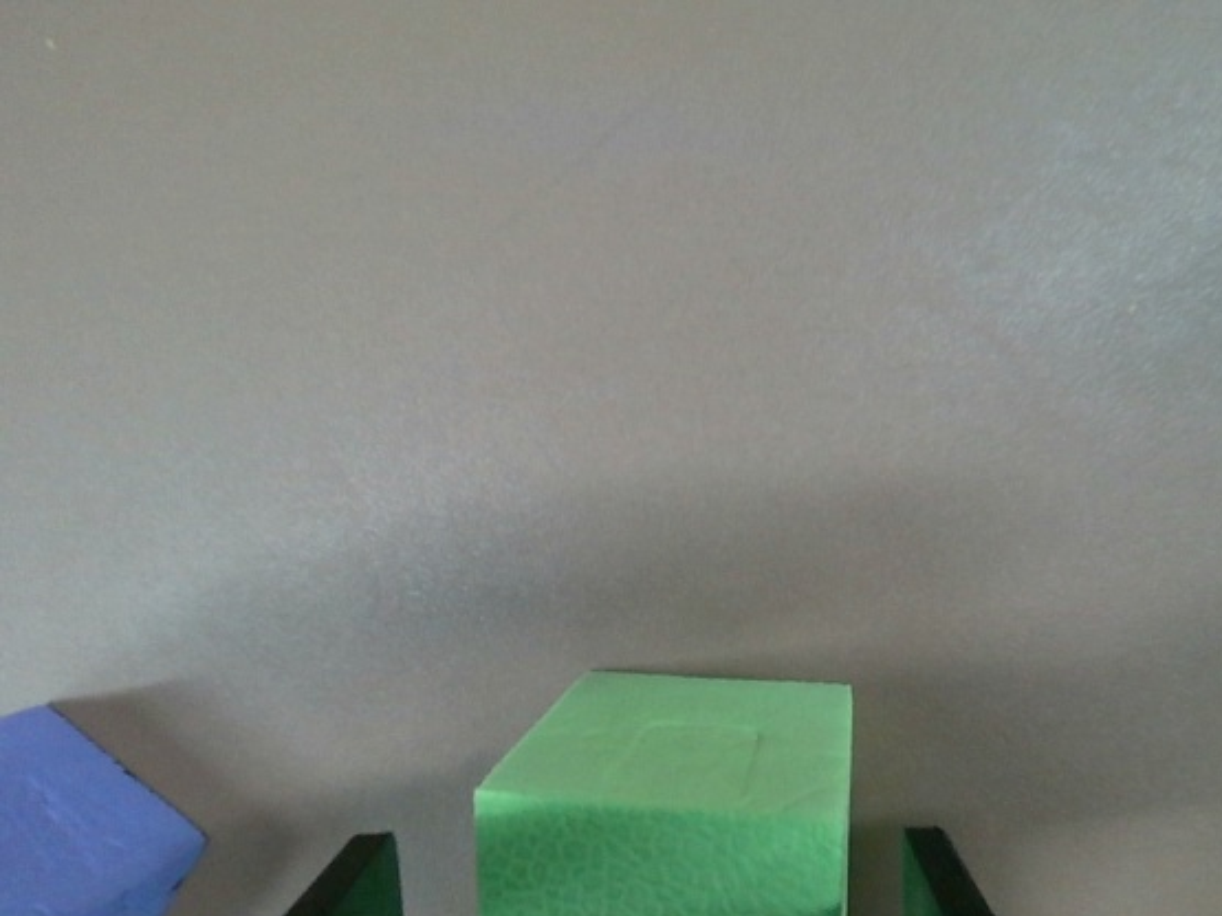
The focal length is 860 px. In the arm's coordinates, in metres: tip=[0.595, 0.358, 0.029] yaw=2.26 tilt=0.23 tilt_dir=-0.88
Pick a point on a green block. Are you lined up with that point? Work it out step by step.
Green block: pixel (663, 824)
Going straight down, the gripper lands at: (653, 842)
Error right in the image ~ 0.010 m
Error up in the image ~ 0.018 m
Image right, in the arm's axes = (cos(yaw), sin(yaw)) = (cos(2.26), sin(2.26)) = (-0.636, 0.772)
Image up, in the arm's axes = (-sin(yaw), cos(yaw)) = (-0.772, -0.636)
Move = error right * image right + error up * image up = 0.010 * (-0.636, 0.772) + 0.018 * (-0.772, -0.636) = (-0.020, -0.004) m
Goal = tip + move = (0.595, 0.358) + (-0.020, -0.004) = (0.575, 0.354) m
Distance to move = sqrt((-0.020)**2 + (-0.004)**2) = 0.02040 m
Lined up (within 0.02 m)? 0.02040 >= 0.02, so no
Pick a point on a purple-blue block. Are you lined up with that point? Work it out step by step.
Purple-blue block: pixel (95, 848)
Going straight down, the gripper lands at: (653, 842)
Error right in the image ~ -0.143 m
Error up in the image ~ -0.019 m
Image right, in the arm's axes = (cos(yaw), sin(yaw)) = (cos(2.26), sin(2.26)) = (-0.636, 0.772)
Image up, in the arm's axes = (-sin(yaw), cos(yaw)) = (-0.772, -0.636)
Move = error right * image right + error up * image up = -0.143 * (-0.636, 0.772) + (-0.019) * (-0.772, -0.636) = (0.106, -0.098) m
Goal = tip + move = (0.595, 0.358) + (0.106, -0.098) = (0.701, 0.260) m
Distance to move = sqrt(0.106**2 + (-0.098)**2) = 0.144 m
Lined up (within 0.02 m)? 0.144 >= 0.02, so no
